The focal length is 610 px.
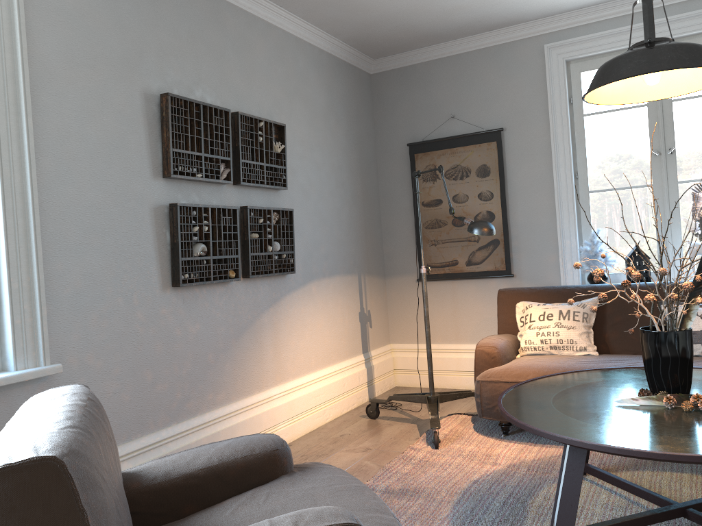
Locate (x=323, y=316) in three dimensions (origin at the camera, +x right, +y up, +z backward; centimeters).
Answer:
(-19, -40, -425)

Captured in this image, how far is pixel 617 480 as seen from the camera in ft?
8.49

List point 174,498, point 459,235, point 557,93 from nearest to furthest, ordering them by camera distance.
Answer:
1. point 174,498
2. point 557,93
3. point 459,235

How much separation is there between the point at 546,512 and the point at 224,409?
1.70m

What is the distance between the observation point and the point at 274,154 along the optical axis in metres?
3.75

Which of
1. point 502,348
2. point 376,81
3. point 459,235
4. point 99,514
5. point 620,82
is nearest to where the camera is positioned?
point 99,514

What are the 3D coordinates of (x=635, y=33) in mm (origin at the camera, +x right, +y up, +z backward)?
(1953, 1545, -4168)

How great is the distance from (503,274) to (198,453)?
10.6ft

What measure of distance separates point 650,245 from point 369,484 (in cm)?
270

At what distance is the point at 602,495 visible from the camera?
102 inches

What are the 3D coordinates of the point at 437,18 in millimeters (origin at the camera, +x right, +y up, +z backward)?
(603, 1687, -4264)

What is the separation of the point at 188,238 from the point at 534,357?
211 centimetres

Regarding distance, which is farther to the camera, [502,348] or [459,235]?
[459,235]

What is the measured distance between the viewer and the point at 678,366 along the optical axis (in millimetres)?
2225

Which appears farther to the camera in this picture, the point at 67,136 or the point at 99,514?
the point at 67,136

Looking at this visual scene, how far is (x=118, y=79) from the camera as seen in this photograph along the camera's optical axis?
281 cm

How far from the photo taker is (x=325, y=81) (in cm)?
448

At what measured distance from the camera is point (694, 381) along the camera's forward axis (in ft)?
8.39

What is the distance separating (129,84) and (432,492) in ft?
7.69

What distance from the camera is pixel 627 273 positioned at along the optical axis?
2.34 meters

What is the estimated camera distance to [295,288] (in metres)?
3.97

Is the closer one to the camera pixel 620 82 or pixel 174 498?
pixel 174 498

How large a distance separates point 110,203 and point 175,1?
1191mm
